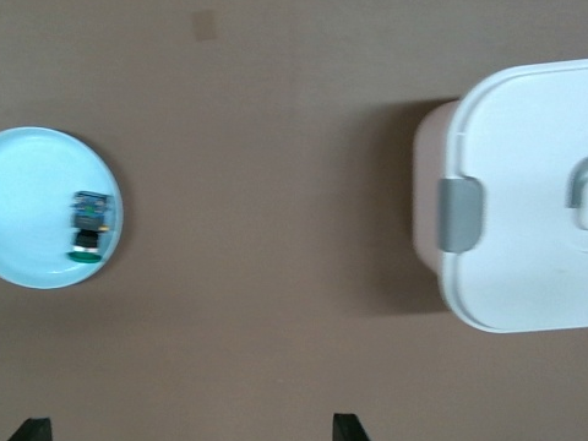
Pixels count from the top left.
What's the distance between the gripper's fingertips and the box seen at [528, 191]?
about 37.5 centimetres
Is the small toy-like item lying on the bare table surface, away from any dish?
No, it isn't.
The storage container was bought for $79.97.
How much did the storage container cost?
The storage container cost $79.97.
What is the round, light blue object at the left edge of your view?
It is a plate.
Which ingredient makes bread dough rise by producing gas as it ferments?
Yeast.
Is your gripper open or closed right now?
My gripper is open, with its two dark fingertips spread wide apart.
